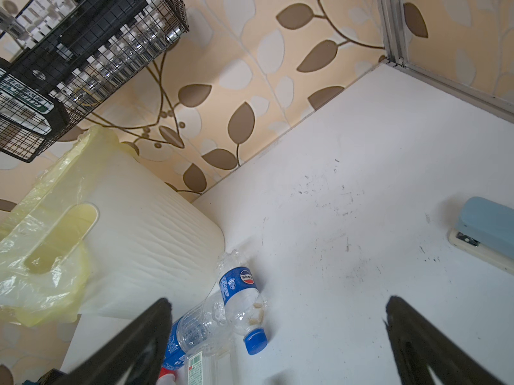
Input: What's the depth to the bottle @ 243,300? Tell me briefly.
Output: Close to 331 millimeters.
Input: Could a parallel gripper set to 30 millimeters close around the bottle @ 243,300?
Output: Nope.
Input: Along the viewing direction, how far away is the green-and-white label @ 37,105? Tell me briefly.
Output: Looks like 329 millimeters.
Input: Tell me how far it is between the blue label @ 236,281 and the bottle @ 243,300. Tell me briefly.
Output: That's roughly 31 millimeters.
Input: How far does the camera sit from the blue label @ 236,281? Tell me briefly.
Output: Its depth is about 351 millimeters.
